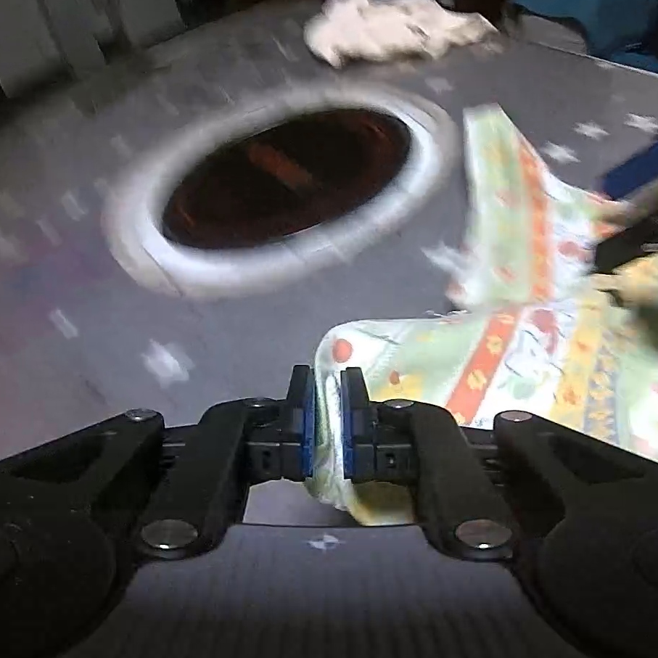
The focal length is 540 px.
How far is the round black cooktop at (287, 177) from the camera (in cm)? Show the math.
True size ≈ 23.0 cm
Endpoints: (162, 224), (409, 133)
Size in the image = √((409 - 162)² + (224 - 133)²) = 263 px
Depth = focal length × true size / size in the image = 540 × 23.0 / 263 = 47.2 cm
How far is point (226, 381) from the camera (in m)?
0.293
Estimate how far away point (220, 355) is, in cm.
31.0
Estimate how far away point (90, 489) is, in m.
0.066
